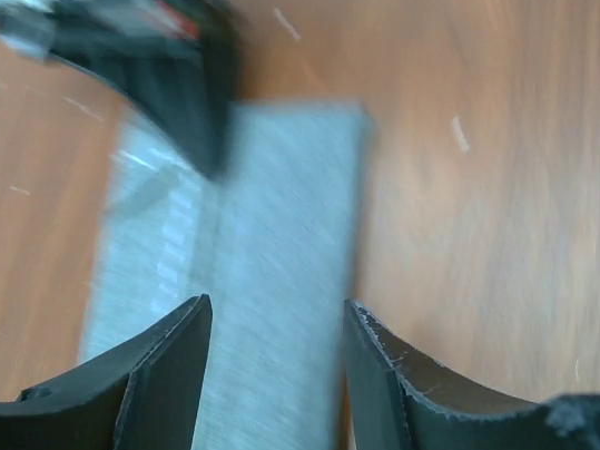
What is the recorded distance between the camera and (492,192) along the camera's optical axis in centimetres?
21.3

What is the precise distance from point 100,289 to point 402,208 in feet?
0.663

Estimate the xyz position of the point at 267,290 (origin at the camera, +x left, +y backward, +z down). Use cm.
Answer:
(1.8, -23.8, 3.6)

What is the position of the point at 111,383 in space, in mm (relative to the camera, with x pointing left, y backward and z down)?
(34, -76, 28)

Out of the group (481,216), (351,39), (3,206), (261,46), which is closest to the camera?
(481,216)

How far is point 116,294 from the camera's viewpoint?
0.922ft

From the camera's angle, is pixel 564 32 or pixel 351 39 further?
pixel 351 39

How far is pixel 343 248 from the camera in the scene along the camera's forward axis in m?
0.231

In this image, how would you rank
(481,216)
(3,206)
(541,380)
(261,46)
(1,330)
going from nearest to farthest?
(541,380) < (481,216) < (261,46) < (1,330) < (3,206)

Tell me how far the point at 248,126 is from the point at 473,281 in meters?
0.157

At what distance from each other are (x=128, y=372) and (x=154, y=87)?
7.55 inches

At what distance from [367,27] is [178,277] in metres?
0.187

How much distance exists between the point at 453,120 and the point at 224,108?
13.1 cm

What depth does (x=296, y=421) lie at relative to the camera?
217mm

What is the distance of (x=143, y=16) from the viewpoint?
0.678 feet

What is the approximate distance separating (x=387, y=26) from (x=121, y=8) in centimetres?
14.2

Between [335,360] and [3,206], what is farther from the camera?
[3,206]

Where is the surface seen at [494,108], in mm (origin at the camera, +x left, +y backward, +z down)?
(-98, -220, -59)

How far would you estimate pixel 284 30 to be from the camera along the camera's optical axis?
27.4cm

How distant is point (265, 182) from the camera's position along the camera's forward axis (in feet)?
0.843

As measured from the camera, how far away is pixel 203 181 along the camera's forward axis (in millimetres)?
273

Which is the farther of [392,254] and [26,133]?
[26,133]

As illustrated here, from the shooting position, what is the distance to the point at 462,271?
0.210 m
